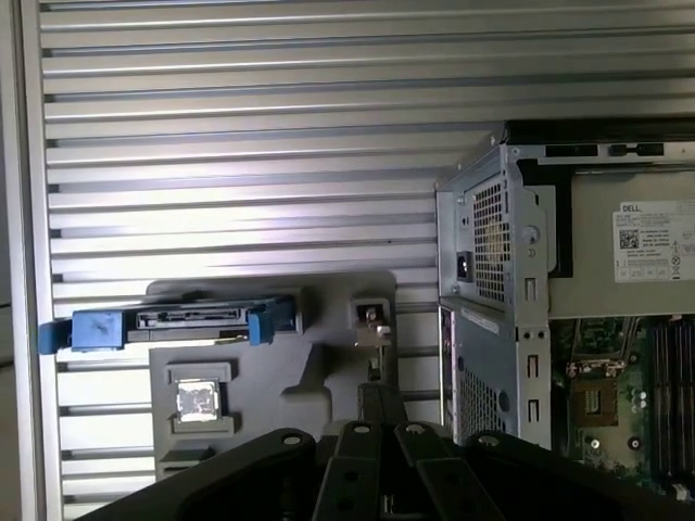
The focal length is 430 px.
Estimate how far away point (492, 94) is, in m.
0.375
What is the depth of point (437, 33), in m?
0.373
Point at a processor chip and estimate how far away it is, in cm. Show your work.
Pixel: (197, 395)
Opposite edges: (176, 401), (219, 401)
Apparent span = 219 - 176 = 43 px
Real span: about 3.6 cm
Distance = focal length * real span / apparent span = 430 * 3.6 / 43 = 36.0 cm
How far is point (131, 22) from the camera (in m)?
0.375
